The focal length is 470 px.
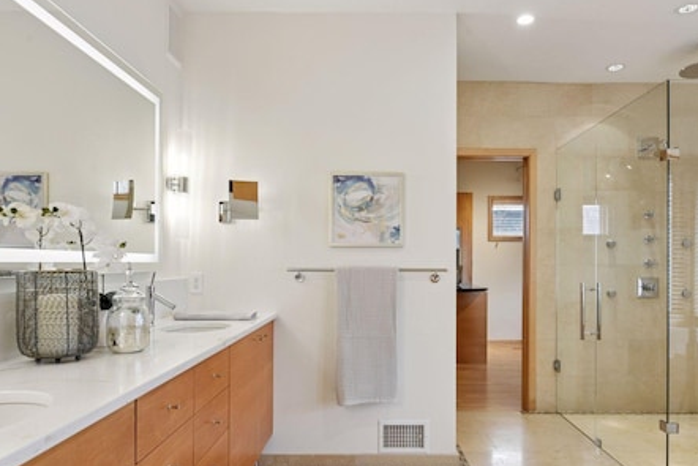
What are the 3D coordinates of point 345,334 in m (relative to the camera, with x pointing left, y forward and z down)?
(0.02, 2.46, 0.55)

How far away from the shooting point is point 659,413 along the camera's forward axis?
2562 mm

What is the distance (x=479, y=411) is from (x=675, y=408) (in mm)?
1354

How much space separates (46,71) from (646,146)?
2991 millimetres

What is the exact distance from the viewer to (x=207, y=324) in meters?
2.28

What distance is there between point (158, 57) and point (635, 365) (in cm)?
334

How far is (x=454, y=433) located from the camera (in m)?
2.49

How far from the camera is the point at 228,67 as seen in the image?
273cm

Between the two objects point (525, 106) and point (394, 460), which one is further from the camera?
point (525, 106)

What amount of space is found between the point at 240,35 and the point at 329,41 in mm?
500

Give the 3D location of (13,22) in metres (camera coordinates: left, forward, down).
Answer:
(1.01, 1.53, -0.63)

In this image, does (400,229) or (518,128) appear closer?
(400,229)

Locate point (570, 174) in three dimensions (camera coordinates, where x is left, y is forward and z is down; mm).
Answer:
(-1678, 3450, -433)

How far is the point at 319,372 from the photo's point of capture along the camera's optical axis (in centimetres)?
257

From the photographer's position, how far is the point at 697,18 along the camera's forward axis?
2643mm

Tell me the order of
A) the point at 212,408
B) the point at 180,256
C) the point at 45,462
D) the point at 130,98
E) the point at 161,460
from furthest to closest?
the point at 180,256 > the point at 130,98 > the point at 212,408 > the point at 161,460 > the point at 45,462

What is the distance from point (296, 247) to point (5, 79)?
1.45 m

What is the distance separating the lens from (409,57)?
8.74ft

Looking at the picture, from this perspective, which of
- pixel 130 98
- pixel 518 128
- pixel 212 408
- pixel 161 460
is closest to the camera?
pixel 161 460

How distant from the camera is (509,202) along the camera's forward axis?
632 centimetres

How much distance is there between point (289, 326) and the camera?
260cm

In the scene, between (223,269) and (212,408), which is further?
(223,269)

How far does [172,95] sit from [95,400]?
6.67 ft
